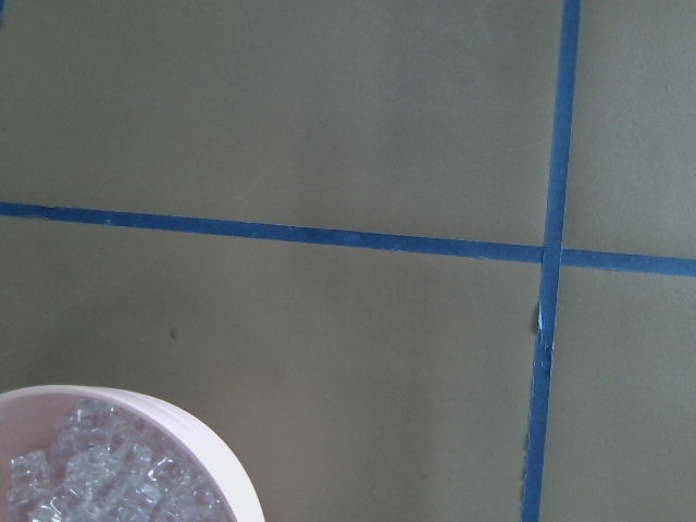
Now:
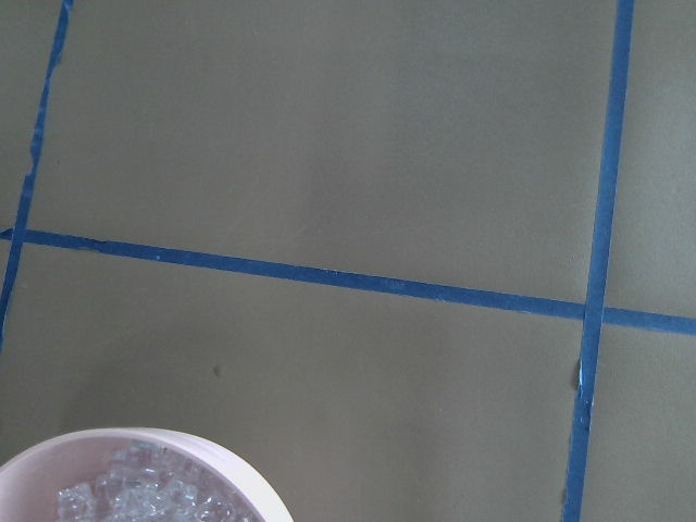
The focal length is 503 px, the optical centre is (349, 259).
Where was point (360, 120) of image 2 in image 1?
[309, 69]
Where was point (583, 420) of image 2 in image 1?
[544, 364]
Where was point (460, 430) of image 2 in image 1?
[420, 380]
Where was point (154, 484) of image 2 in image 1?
[107, 447]
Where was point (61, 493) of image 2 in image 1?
[14, 461]
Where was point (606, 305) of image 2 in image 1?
[564, 246]
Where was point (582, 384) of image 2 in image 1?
[542, 328]
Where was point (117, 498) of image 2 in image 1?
[70, 463]
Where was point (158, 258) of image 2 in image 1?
[108, 222]
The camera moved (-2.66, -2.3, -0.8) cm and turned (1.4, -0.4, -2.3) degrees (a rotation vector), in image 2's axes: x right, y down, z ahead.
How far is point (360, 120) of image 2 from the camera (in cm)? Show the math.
Same point in image 1: (309, 69)
Lens distortion: small
With the camera's turn undone = (309, 69) rotated by (-1.4, 0.4, 2.3) degrees = (320, 82)
Parallax in x = 320 - 360 = -40 px
Pixels from centre = 320 - 349 = -29 px
Depth = (focal length * move right - pixels from centre * move ahead) / parallax = (503 * (-2.66) - (-29) * (-0.8)) / (-40) = (-1337.98 - 23.2) / (-40) = -1361.18 / (-40) = 34.0 cm
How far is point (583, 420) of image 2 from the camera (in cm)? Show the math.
Same point in image 1: (544, 364)
Lens distortion: small
With the camera's turn undone = (544, 364) rotated by (-1.4, 0.4, 2.3) degrees = (544, 385)
Parallax in x = 544 - 583 = -39 px
Pixels from centre = 544 - 349 = 195 px
Depth = (focal length * move right - pixels from centre * move ahead) / parallax = (503 * (-2.66) - 195 * (-0.8)) / (-39) = (-1337.98 - (-156)) / (-39) = -1181.98 / (-39) = 30.3 cm
